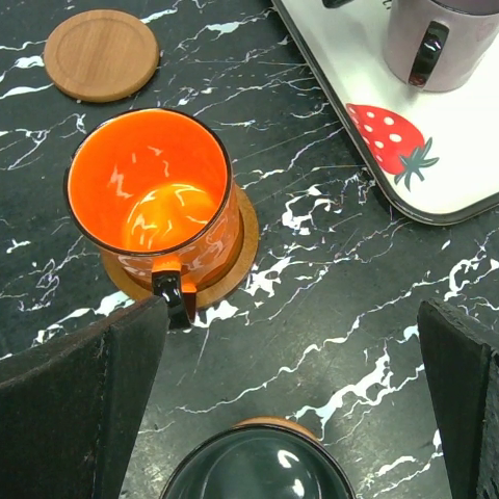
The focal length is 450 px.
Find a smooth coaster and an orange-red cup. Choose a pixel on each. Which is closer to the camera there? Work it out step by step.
Smooth coaster: pixel (100, 49), depth ≈ 36.6 cm
Orange-red cup: pixel (152, 187), depth ≈ 30.7 cm
Comparison: 30.7 < 36.6
Closer: orange-red cup
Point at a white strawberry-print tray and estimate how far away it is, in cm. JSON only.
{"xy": [461, 148], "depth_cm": 36.6}
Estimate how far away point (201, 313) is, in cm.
31.0
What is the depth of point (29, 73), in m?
0.361
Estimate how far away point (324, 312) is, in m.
0.318
